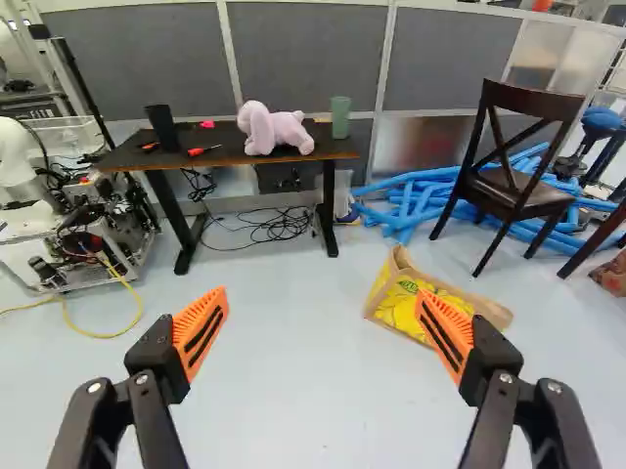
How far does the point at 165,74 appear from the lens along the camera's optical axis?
4.116ft

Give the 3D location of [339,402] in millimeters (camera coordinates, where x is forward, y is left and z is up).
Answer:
(867, -65, -589)

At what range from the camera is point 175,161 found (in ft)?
3.029

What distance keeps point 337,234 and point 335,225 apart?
9.9 centimetres

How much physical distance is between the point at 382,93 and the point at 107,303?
6.376ft

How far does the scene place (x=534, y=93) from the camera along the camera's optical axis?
78.1 cm

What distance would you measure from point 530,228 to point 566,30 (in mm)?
1210

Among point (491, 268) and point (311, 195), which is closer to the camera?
point (491, 268)

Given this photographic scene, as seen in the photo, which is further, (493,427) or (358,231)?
(358,231)

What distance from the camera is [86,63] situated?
1149 mm

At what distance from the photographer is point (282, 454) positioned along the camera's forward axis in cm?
75.1

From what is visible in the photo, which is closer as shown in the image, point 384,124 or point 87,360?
point 87,360

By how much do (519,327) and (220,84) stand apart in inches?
79.80

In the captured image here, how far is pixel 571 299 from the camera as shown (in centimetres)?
122.8

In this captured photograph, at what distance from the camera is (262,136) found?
0.899 metres

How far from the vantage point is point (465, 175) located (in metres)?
1.247

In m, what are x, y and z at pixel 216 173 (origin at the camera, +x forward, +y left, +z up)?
(1.603, 0.728, 0.489)
